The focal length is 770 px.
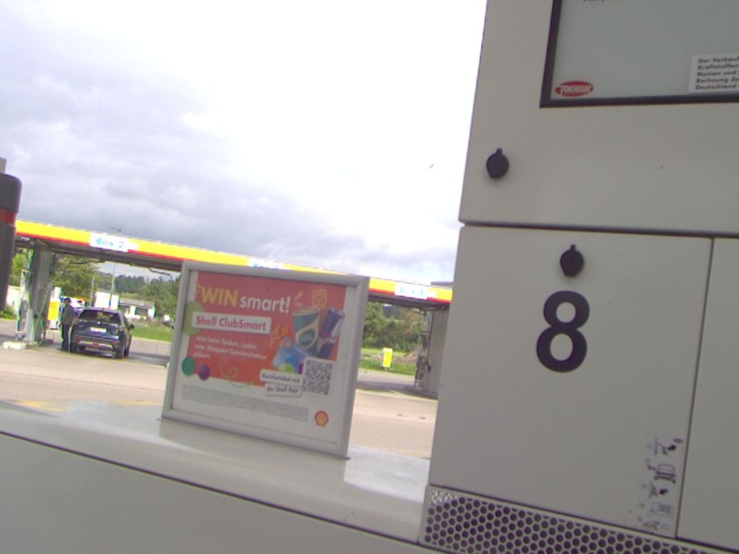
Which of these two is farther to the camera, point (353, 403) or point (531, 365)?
point (531, 365)

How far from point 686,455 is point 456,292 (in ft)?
30.2

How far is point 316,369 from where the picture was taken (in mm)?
26898

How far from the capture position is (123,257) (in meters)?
26.6

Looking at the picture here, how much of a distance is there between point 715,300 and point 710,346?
8.58 ft

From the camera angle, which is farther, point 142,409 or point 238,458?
point 142,409

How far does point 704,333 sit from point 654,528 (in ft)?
57.4

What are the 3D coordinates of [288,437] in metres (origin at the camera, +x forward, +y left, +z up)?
(13.23, 1.40, -2.70)

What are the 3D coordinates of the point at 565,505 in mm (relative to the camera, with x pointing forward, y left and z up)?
(9262, -2399, -2691)

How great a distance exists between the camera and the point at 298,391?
75.3 feet

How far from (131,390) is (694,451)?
47.6 feet

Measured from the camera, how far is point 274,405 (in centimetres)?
1776

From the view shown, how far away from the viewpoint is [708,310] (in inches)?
970

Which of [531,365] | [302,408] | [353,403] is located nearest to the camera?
[302,408]

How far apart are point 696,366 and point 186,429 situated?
823 inches

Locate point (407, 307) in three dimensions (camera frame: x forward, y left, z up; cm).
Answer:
(3212, -159, -124)

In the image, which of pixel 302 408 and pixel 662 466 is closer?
pixel 662 466

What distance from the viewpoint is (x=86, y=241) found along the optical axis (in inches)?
927

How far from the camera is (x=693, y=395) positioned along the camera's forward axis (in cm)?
2725

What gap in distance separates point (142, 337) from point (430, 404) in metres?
21.8

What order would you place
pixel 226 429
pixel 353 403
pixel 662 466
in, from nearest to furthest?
pixel 662 466 < pixel 226 429 < pixel 353 403

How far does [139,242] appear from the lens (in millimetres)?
23909

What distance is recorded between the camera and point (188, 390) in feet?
60.2
